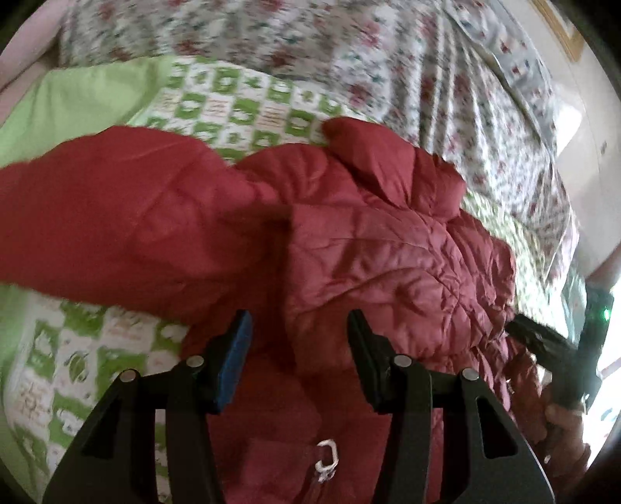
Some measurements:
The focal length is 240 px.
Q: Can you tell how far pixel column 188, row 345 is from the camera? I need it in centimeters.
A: 13.8 cm
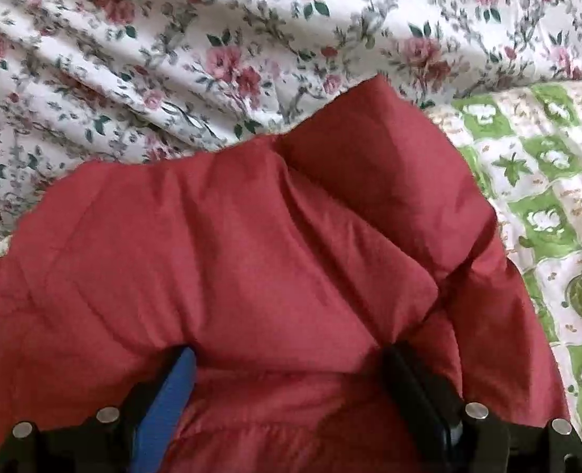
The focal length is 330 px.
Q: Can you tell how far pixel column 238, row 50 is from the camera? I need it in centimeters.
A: 21.3 cm
